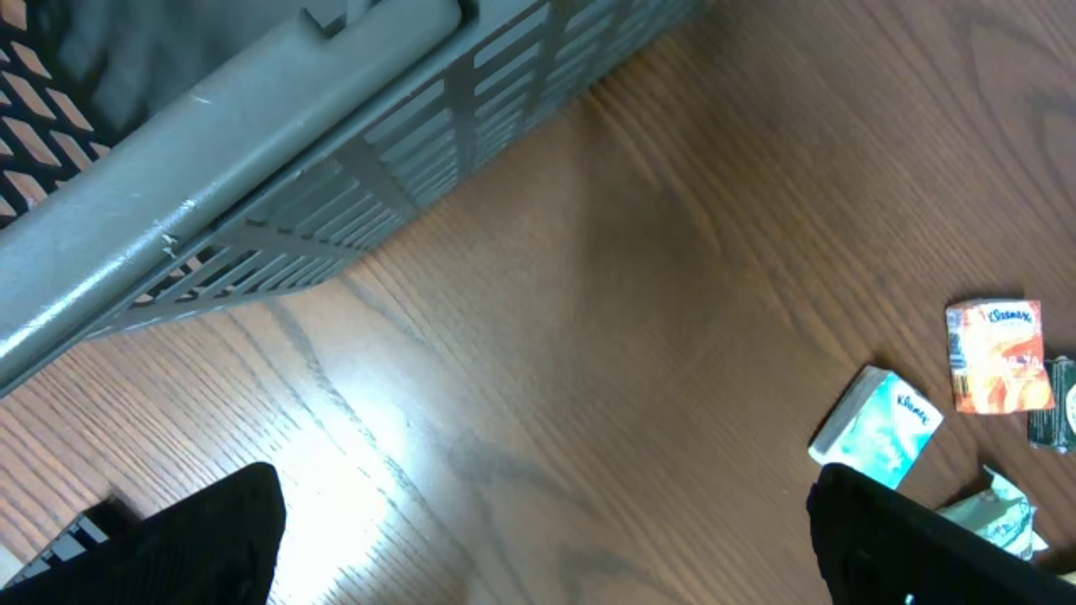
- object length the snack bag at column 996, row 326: 7.4 centimeters
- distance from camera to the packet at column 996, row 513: 35.6 centimeters
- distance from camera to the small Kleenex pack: 34.7 centimeters
